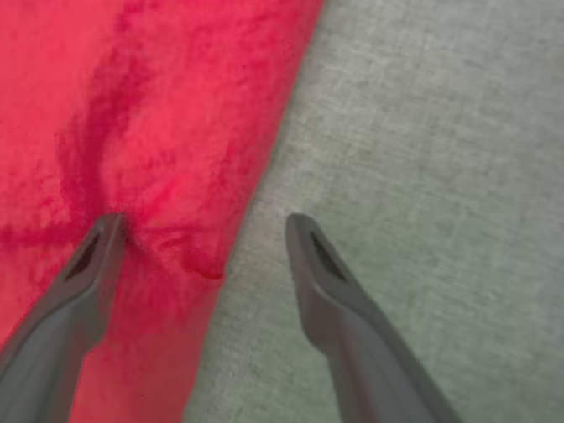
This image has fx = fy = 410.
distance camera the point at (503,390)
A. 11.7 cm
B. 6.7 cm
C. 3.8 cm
A.
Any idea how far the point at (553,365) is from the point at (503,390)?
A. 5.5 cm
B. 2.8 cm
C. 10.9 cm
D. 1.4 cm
D.
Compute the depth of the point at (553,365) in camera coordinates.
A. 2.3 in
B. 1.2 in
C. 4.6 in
C.
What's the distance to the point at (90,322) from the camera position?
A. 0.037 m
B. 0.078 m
B.
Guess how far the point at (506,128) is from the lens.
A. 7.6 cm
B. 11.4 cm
B.
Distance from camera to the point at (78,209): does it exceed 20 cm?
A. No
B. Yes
A.
